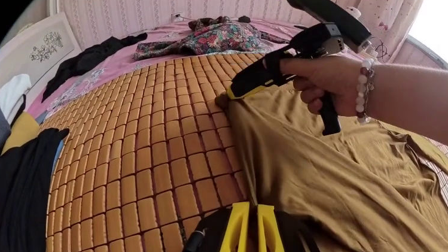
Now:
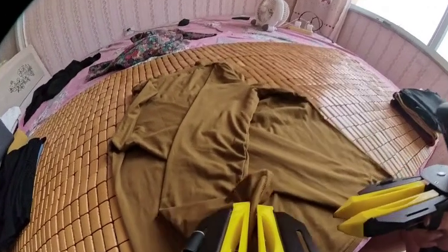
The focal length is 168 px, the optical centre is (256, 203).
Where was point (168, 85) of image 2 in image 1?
[291, 101]
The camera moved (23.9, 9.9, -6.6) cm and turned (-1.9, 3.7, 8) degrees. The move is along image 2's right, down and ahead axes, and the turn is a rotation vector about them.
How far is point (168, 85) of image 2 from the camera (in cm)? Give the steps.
Match in image 1: (291, 101)
Lens distortion: too large to triangulate
Estimated depth ≈ 32.6 cm
